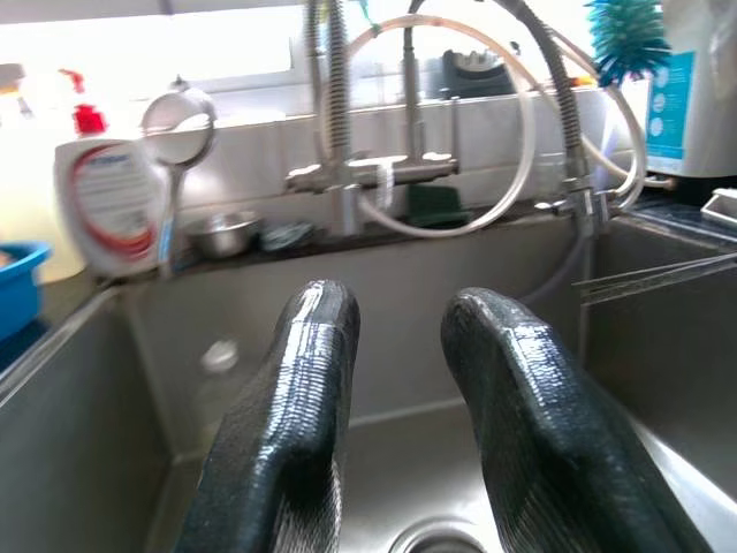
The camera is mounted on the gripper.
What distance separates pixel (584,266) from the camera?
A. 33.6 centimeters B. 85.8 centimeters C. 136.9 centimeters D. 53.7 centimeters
D.
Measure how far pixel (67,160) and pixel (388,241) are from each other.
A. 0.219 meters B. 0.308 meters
B.
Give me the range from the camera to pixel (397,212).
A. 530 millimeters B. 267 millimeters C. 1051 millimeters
A.
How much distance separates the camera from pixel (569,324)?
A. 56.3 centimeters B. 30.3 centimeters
A.
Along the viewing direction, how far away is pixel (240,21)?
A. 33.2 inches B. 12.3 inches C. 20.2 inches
C.
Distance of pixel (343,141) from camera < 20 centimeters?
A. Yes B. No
B.
